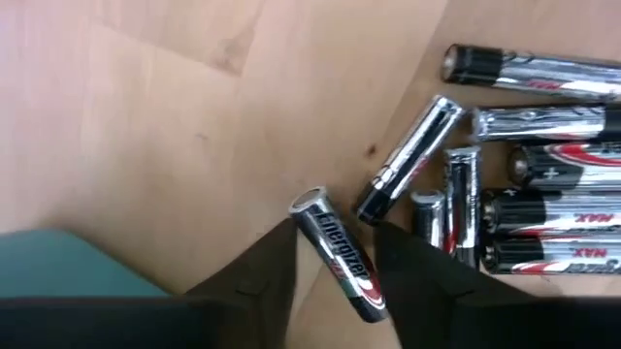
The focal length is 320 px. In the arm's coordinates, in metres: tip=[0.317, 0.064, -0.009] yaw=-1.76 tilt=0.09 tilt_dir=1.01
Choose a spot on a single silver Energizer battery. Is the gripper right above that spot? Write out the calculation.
Single silver Energizer battery: at (340, 254)
Where the gripper would land: (342, 232)
Offset right in the picture: about 0.000 m
Offset up in the picture: about 0.001 m
Picture right, in the arm's axes = (cos(yaw), sin(yaw)) = (cos(-1.76), sin(-1.76)) = (-0.188, -0.982)
Picture up, in the arm's axes = (-sin(yaw), cos(yaw)) = (0.982, -0.188)
Move = offset right * picture right + offset up * picture up = 0.000 * (-0.188, -0.982) + 0.001 * (0.982, -0.188) = (0.001, 0.000) m
Goal = tip + move = (0.317, 0.064) + (0.001, 0.000) = (0.318, 0.064) m
Length of the move = sqrt(0.001^2 + 0.000^2) = 0.001 m
Lined up (within 0.02 m)? 0.001 < 0.02, so yes
